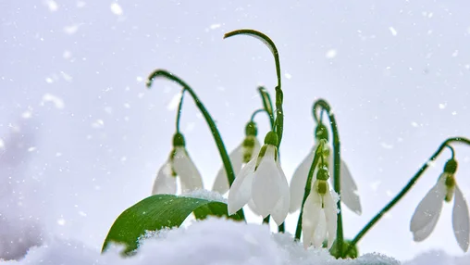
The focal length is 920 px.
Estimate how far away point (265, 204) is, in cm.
27.5
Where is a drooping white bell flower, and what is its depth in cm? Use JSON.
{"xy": [436, 205], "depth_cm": 31.3}
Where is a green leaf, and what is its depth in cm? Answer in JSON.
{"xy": [158, 218], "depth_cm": 27.3}
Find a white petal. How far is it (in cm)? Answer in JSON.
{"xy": [461, 220], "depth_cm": 31.5}
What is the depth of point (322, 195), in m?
0.29
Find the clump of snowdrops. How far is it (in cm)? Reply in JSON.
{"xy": [272, 185], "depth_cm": 27.5}
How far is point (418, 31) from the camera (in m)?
0.38
